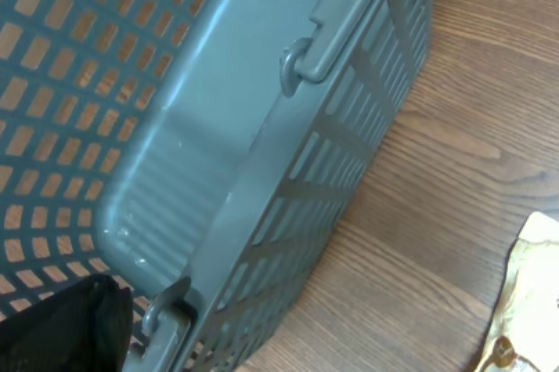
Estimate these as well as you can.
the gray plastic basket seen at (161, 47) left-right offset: 7 in left
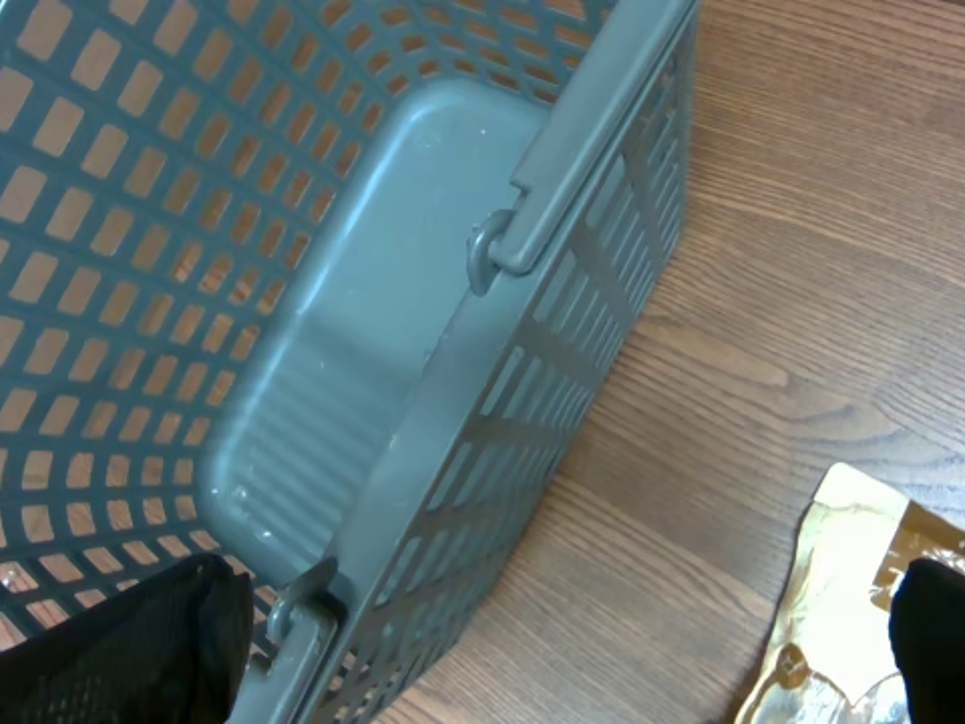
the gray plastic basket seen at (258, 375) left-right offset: 8 in left
